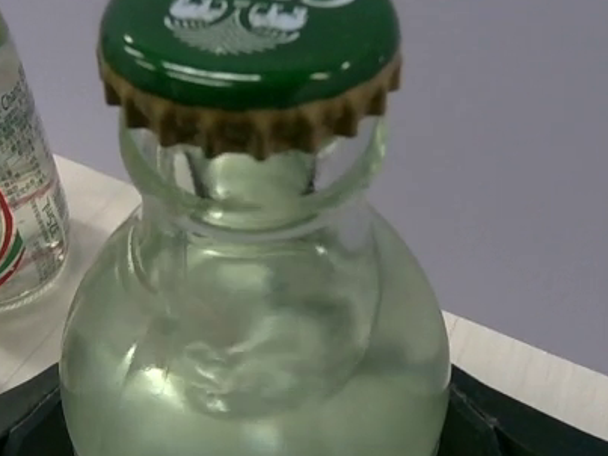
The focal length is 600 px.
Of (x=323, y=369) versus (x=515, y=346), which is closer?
(x=323, y=369)

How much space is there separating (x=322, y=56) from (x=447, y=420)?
0.07m

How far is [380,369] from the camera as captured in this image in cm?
8.6

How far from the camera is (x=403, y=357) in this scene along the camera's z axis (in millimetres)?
89

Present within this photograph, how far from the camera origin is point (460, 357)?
0.22 m

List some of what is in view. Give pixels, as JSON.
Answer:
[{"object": "clear green-capped bottle", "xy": [254, 358]}]

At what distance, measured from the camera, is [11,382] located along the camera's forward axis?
20.1 centimetres

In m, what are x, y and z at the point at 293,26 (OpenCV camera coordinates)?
(-0.001, -0.019, 0.059)

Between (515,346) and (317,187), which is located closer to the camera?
(317,187)

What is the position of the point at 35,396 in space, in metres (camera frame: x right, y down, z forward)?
(-0.046, 0.029, 0.097)

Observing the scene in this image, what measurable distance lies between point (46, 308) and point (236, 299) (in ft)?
0.58

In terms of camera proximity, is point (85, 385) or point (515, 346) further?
point (515, 346)

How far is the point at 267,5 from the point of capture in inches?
2.42

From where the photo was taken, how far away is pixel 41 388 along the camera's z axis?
100mm

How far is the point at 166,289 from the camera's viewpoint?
7.8cm

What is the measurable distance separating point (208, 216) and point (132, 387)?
0.03 metres

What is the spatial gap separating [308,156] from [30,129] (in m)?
0.16

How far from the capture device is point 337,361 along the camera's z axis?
0.267ft
